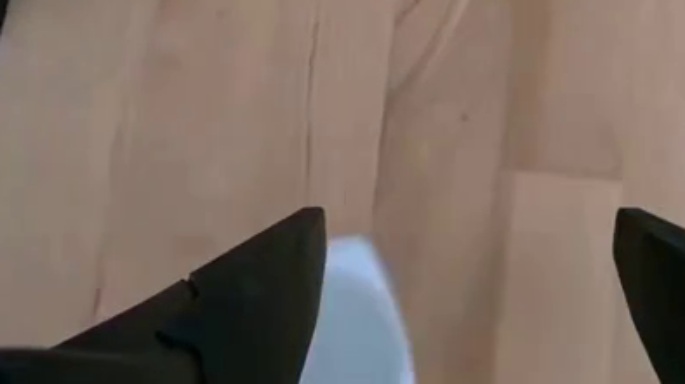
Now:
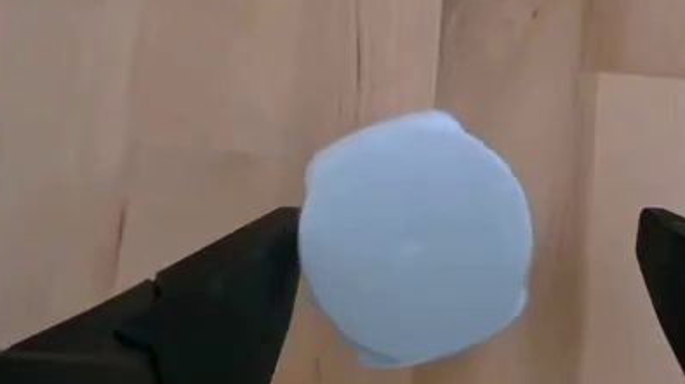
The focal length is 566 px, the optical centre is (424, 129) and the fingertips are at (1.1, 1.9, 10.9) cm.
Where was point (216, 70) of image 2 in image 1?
[185, 161]
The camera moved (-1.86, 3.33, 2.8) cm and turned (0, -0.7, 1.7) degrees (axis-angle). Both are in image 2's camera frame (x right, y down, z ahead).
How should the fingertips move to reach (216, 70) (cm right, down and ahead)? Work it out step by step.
Same point in image 1: (185, 161)
Lens distortion: small
With the camera's turn undone = (185, 161) rotated by (0, 0.7, -1.7) degrees = (194, 168)
Disparity in y = 168 - 70 = 98 px
Pixels from centre = 168 - 129 = 39 px
Depth = (focal length * move down - pixels from centre * move ahead) / disparity = (566 * 3.33 - 39 * 2.8) / 98 = (1884.78 - 109.2) / 98 = 1775.58 / 98 = 18.1 cm
Right of the camera = (x - centre x) * depth / focal length = (216 - 424) * 18.1 / 566 = -6.7 cm
Down from the camera = (y - centre y) * depth / focal length = (70 - 129) * 18.1 / 566 = -1.9 cm
Offset = (right, down, depth) - fingertips = (-6.7, -1.9, 18.1) - (1.1, 1.9, 10.9) = (-7.8, -3.8, 7.2) cm
Between the fingers? no
